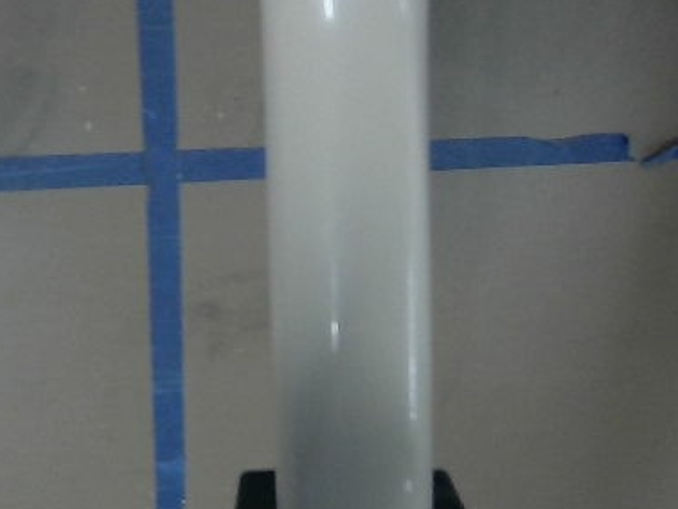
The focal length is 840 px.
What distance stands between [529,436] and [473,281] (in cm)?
7.3

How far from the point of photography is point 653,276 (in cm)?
30.6

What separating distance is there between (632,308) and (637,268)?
0.051 ft

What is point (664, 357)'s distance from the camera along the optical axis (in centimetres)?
32.3

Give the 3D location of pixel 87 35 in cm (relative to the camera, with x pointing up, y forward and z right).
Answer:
(5.8, 21.6, -6.7)

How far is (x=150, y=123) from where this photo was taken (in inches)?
9.07

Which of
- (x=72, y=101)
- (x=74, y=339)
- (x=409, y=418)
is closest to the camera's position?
(x=409, y=418)

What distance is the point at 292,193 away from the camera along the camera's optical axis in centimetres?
12.0

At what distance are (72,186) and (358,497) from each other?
5.64 inches

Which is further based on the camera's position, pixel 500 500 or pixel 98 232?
pixel 500 500

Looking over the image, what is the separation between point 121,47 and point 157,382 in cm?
10.6

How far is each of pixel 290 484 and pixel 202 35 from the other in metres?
0.141

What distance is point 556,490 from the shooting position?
13.15 inches

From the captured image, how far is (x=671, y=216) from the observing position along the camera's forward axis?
0.978 feet

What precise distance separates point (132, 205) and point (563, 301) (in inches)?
6.04

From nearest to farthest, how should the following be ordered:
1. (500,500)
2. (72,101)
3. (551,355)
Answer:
(72,101), (551,355), (500,500)

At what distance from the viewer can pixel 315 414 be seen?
4.81 inches

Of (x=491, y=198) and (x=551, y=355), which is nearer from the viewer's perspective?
(x=491, y=198)

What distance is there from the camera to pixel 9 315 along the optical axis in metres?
0.240

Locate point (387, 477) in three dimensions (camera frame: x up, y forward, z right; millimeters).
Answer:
(-32, 124, 7)

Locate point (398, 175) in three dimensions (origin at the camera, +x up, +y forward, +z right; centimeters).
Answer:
(1.1, 11.8, 0.8)

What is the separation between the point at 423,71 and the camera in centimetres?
12.1

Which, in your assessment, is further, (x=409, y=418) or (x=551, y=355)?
(x=551, y=355)
